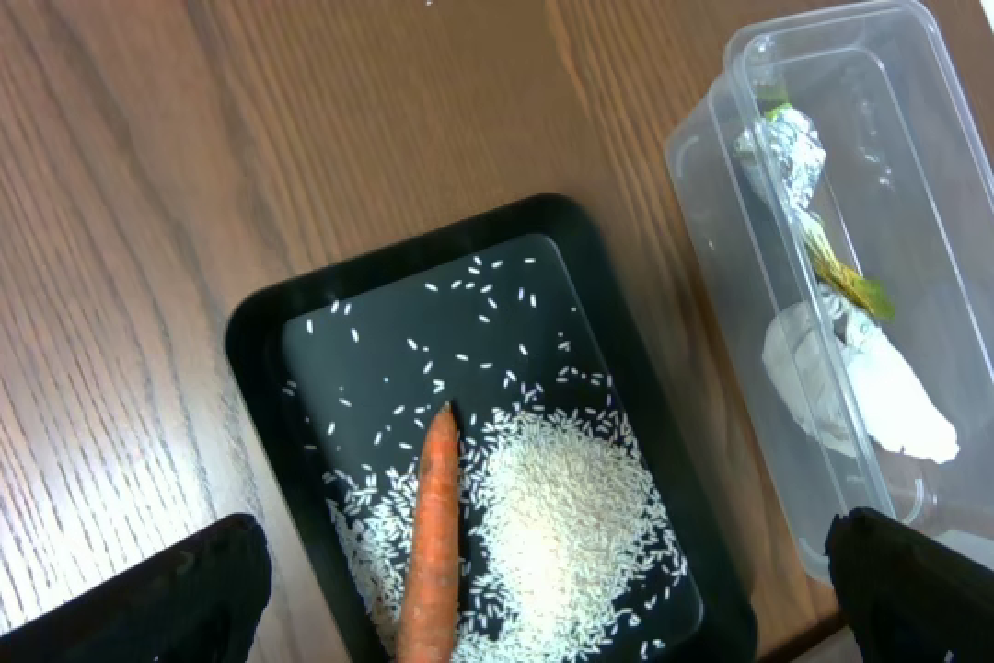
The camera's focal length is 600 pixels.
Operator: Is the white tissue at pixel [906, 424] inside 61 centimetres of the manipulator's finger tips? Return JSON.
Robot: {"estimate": true}
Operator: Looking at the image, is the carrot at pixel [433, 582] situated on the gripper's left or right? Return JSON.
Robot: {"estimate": "left"}
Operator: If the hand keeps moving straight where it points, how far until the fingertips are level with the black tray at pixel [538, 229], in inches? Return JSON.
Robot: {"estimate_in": 10.0}
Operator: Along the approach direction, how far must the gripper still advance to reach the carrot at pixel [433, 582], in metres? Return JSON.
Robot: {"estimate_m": 0.133}
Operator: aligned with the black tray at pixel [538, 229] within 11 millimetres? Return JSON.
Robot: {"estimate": false}
